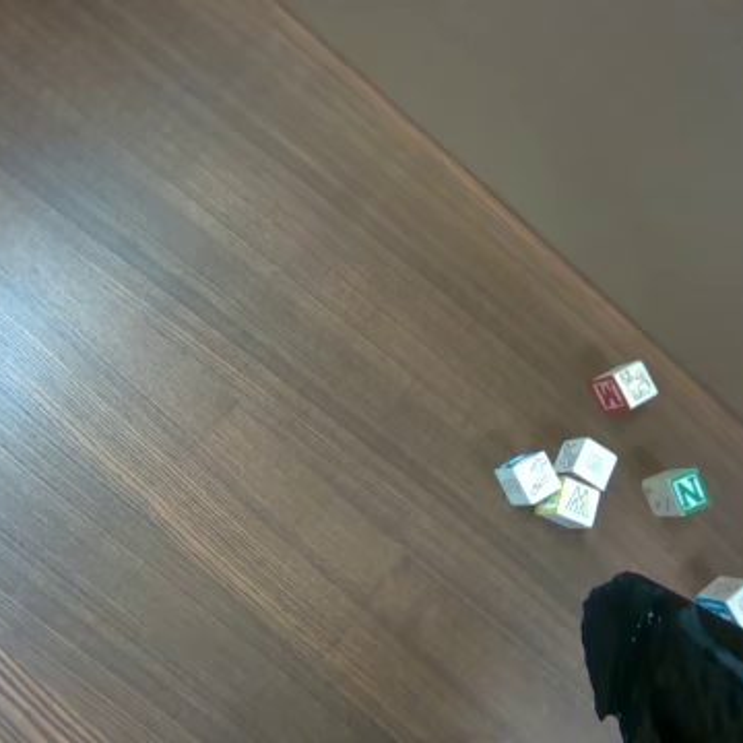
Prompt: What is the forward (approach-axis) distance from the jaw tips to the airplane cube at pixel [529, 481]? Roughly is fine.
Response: 34 cm.

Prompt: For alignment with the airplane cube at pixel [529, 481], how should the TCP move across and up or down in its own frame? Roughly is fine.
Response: Right 18 cm / down 22 cm.

